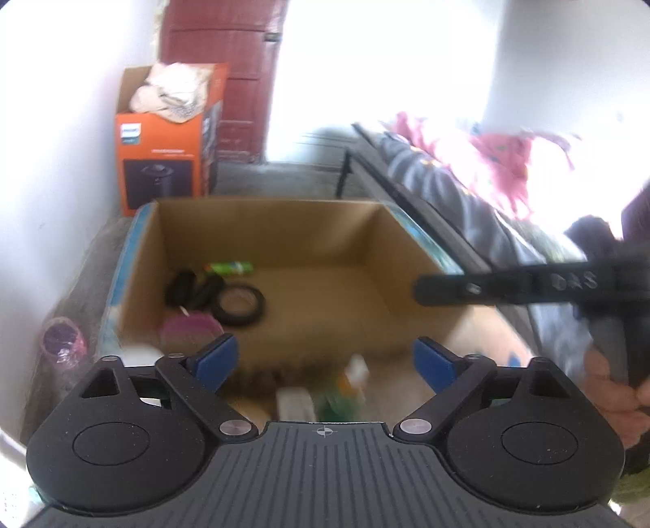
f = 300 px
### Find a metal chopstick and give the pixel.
no metal chopstick in view

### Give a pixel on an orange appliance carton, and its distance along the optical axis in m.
(163, 163), 1.1 meters

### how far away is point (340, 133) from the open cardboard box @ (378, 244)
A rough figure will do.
1.8 meters

